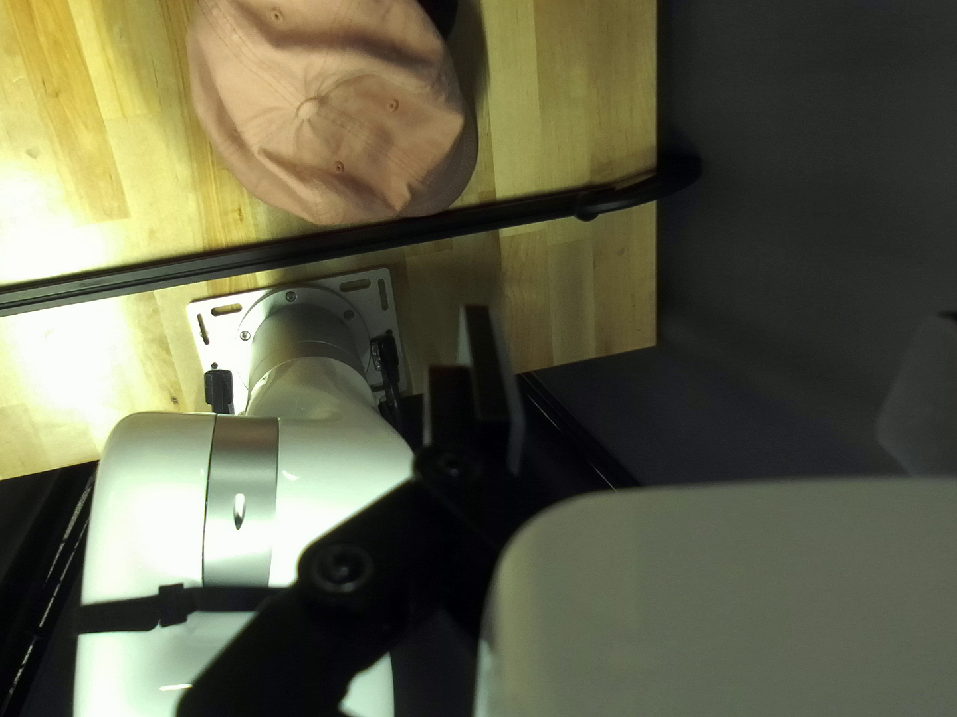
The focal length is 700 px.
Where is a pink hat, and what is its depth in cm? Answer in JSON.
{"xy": [328, 103], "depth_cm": 45.8}
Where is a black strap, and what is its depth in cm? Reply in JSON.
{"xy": [124, 616], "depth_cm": 33.8}
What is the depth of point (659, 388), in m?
0.787
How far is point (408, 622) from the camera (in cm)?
10.2
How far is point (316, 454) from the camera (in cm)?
37.6
